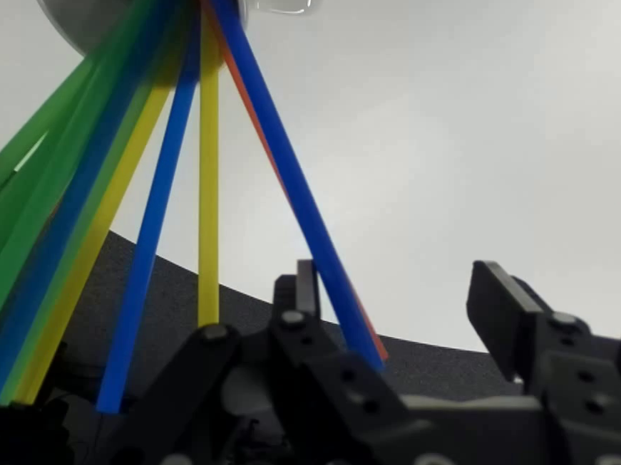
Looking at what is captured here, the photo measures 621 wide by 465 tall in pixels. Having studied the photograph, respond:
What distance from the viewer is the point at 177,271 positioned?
1.987 meters

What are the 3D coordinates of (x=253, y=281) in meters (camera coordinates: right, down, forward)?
(-0.064, 0.055, 0.547)

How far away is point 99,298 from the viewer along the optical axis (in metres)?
2.270

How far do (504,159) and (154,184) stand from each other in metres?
0.267

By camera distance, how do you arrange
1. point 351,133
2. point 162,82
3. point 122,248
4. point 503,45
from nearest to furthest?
point 162,82 → point 503,45 → point 351,133 → point 122,248

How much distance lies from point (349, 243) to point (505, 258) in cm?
14.2

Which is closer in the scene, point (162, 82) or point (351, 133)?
point (162, 82)

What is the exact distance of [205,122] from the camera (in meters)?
0.197

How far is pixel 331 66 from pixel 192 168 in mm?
160

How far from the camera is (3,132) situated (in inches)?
16.27

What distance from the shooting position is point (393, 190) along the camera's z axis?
403 millimetres

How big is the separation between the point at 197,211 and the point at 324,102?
182 mm

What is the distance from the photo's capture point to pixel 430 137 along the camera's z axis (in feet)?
1.170

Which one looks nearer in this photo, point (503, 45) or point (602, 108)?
point (503, 45)

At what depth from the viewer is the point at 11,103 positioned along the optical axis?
15.21 inches

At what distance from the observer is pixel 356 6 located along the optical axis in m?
0.289

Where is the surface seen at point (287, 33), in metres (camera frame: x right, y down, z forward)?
(-0.015, -0.126, 0.308)

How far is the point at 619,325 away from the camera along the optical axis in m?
0.506

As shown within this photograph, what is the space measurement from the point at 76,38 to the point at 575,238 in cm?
39.6

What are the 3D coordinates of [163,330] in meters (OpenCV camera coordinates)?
(-0.745, 0.499, 2.457)

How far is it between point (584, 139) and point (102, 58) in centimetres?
30.9

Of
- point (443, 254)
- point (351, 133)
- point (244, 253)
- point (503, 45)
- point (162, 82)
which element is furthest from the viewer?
point (244, 253)
